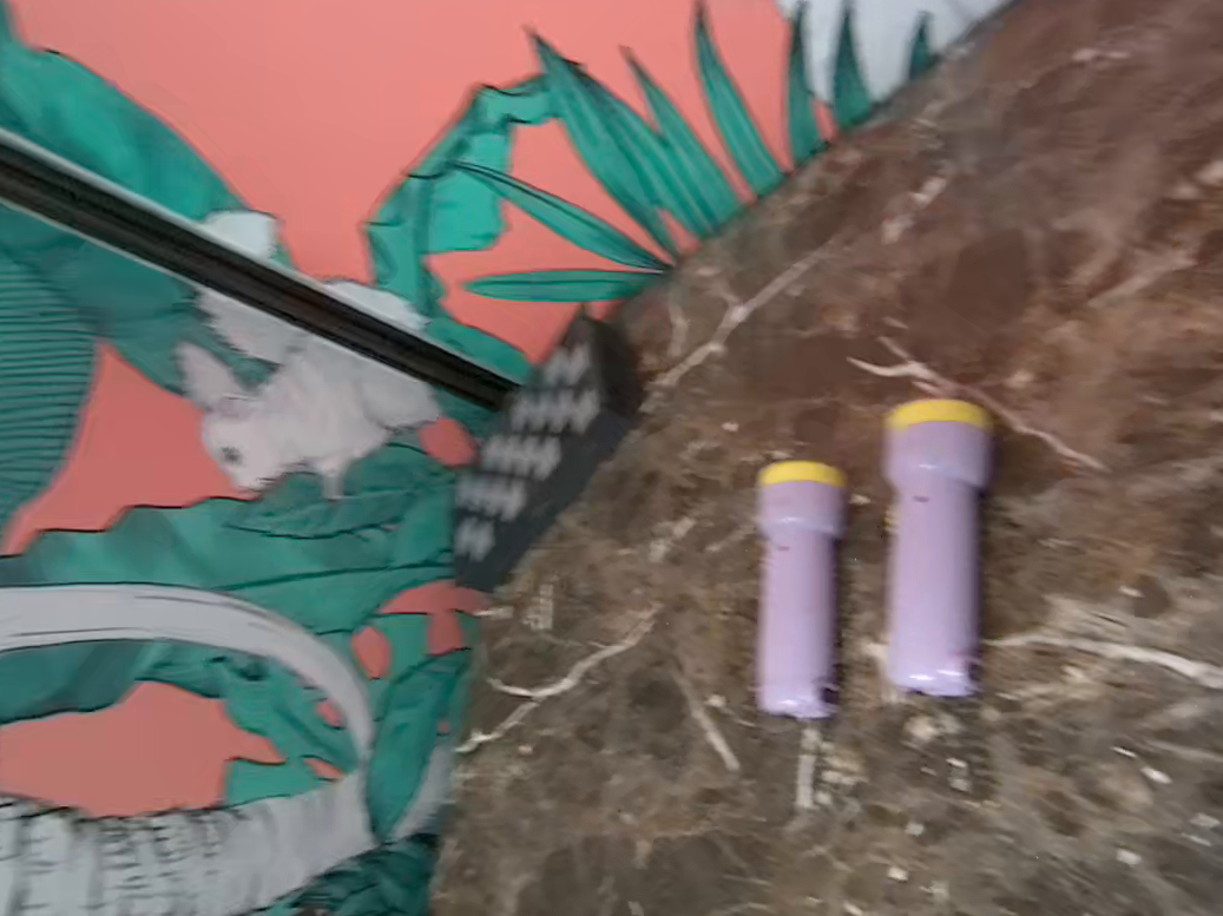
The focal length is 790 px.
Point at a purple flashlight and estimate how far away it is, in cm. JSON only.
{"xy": [935, 434], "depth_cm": 35.3}
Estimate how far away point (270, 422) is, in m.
0.727
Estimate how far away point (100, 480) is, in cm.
62.8
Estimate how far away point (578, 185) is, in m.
0.637
